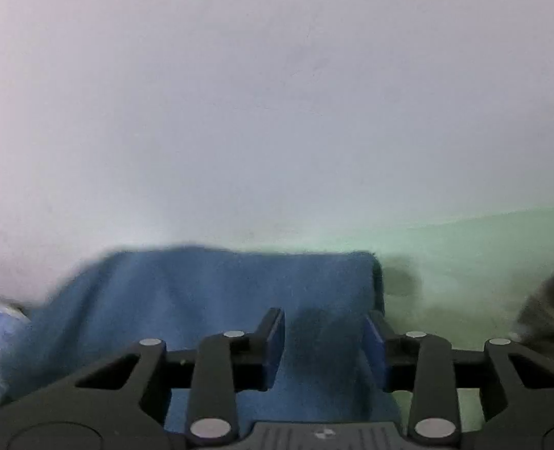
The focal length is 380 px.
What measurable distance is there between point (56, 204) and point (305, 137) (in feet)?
0.980

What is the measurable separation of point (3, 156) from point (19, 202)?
6.9 cm

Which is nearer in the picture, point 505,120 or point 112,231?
point 505,120

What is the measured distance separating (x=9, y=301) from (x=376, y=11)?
19.32 inches

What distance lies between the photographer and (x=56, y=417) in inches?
2.16

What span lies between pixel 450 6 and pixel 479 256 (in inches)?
6.56

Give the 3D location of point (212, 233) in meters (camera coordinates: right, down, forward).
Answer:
(-0.057, 0.008, 0.338)

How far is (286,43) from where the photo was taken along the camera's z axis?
0.225 meters

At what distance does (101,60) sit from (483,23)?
0.889 feet

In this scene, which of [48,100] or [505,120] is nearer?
[505,120]

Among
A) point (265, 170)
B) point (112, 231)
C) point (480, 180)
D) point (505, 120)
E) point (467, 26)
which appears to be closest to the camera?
point (467, 26)

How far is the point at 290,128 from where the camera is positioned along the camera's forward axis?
0.267 m

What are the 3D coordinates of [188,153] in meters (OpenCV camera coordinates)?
(-0.072, -0.057, 0.302)

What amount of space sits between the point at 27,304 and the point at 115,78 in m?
0.306

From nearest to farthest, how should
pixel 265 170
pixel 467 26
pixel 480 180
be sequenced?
pixel 467 26 < pixel 480 180 < pixel 265 170

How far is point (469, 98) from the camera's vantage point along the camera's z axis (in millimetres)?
218

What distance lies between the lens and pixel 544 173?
0.771ft

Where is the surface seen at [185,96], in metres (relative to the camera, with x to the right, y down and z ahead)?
(-0.070, -0.094, 0.267)

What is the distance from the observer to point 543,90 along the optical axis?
196 mm

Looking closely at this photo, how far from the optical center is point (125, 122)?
0.293m

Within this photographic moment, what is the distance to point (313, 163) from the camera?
0.284m

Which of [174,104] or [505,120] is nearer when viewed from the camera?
[505,120]

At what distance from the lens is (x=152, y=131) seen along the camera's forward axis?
11.58 inches
